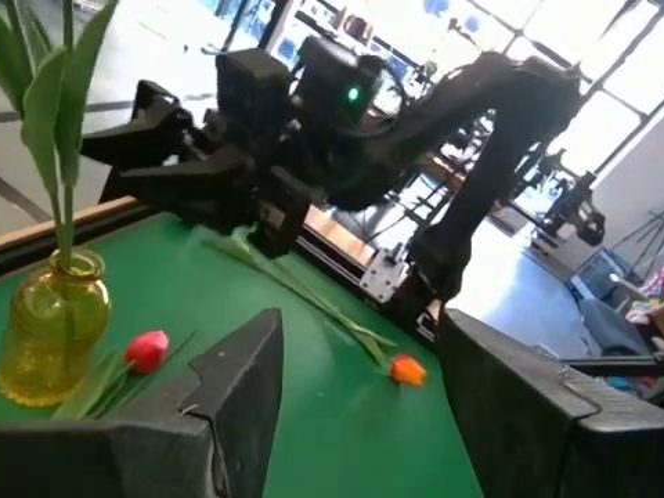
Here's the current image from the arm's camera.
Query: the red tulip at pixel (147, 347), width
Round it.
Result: 4cm
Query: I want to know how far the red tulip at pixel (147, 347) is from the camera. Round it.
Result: 40cm
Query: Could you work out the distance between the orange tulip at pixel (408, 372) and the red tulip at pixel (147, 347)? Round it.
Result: 33cm
